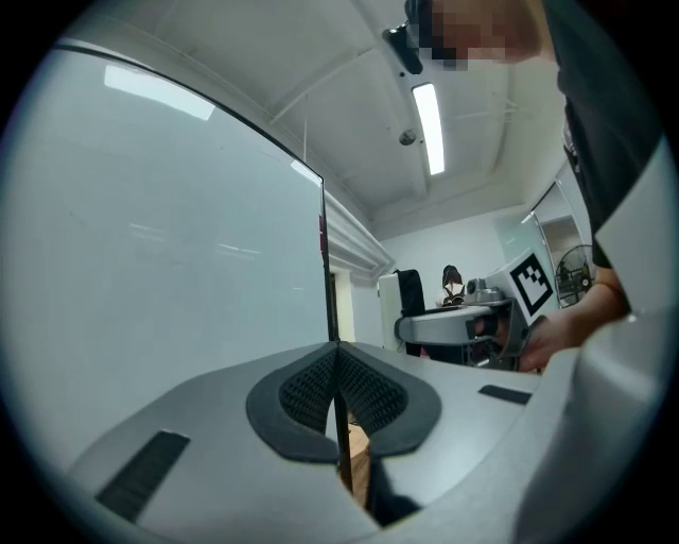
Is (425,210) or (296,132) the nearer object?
(296,132)

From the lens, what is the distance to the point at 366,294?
3284 mm

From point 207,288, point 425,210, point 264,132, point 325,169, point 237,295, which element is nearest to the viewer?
point 207,288

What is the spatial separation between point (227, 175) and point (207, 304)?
24.6cm

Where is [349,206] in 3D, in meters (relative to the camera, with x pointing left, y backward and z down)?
(-0.199, -2.929, -1.200)

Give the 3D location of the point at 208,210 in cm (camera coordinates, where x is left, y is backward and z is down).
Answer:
(22.2, -21.9, -10.0)

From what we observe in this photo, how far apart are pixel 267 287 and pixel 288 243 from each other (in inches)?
4.64

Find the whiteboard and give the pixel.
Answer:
(159,245)

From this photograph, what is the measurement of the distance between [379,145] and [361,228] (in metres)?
1.569

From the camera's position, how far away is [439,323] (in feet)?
0.426

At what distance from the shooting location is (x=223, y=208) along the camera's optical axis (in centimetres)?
24.3

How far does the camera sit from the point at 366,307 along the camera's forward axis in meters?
3.201

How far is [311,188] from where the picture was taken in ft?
1.582

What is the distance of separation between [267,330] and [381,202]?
3.872 meters

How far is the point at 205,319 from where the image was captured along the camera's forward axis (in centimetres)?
18.9

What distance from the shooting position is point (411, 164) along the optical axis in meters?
2.298

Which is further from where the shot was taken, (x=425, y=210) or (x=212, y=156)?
(x=425, y=210)

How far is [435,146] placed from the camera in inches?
57.11
